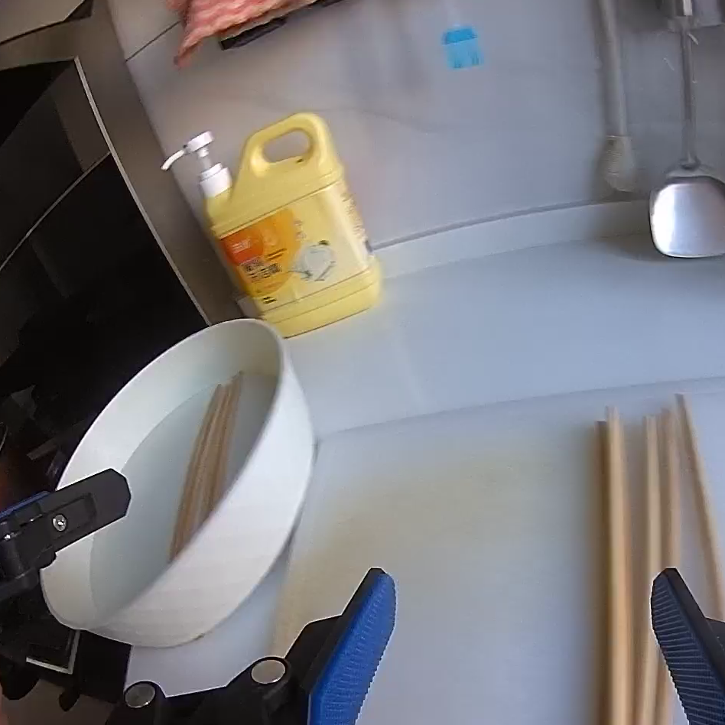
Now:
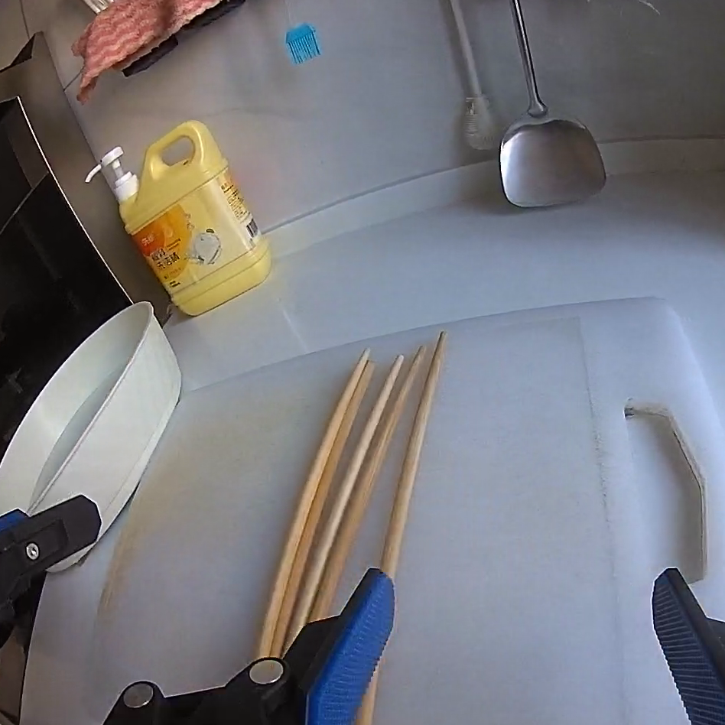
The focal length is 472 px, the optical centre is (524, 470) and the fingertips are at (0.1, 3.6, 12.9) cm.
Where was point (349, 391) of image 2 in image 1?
[614, 453]
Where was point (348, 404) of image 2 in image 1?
[619, 468]
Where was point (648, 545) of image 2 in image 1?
out of view
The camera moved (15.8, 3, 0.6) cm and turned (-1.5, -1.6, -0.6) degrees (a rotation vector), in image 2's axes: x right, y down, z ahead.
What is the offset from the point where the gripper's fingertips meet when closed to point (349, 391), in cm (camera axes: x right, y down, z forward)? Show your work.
In image 1: (614, 453)
Lens distortion: small
Corrected for the turn = (614, 453) rotated by (1.5, 1.6, 0.6) degrees = (628, 441)
Disparity in x = 628 - 349 = 279 px
Pixels from centre = 628 - 524 = 104 px
Depth = (focal length * move right - pixels from centre * move ahead) / disparity = (472 * 15.8 - 104 * 0.6) / 279 = (7457.6 - 62.4) / 279 = 7395.2 / 279 = 26.5 cm
Right of the camera ≈ -10.4 cm
Down from the camera ≈ -4.7 cm
Offset = (right, down, depth) - fingertips = (-10.4, -4.7, 26.5) - (0.1, 3.6, 12.9) = (-10.5, -8.3, 13.6) cm
Between the fingers? no
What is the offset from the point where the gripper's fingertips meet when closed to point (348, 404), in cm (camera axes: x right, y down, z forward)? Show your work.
In image 1: (619, 468)
Lens distortion: small
Corrected for the turn = (619, 468) rotated by (1.5, 1.6, 0.6) degrees = (633, 457)
Disparity in x = 633 - 348 = 285 px
Pixels from centre = 633 - 524 = 109 px
Depth = (focal length * move right - pixels from centre * move ahead) / disparity = (472 * 15.8 - 109 * 0.6) / 285 = (7457.6 - 65.4) / 285 = 7392.2 / 285 = 25.9 cm
Right of the camera ≈ -10.2 cm
Down from the camera ≈ -3.8 cm
Offset = (right, down, depth) - fingertips = (-10.2, -3.8, 25.9) - (0.1, 3.6, 12.9) = (-10.3, -7.4, 13.0) cm
Between the fingers? no
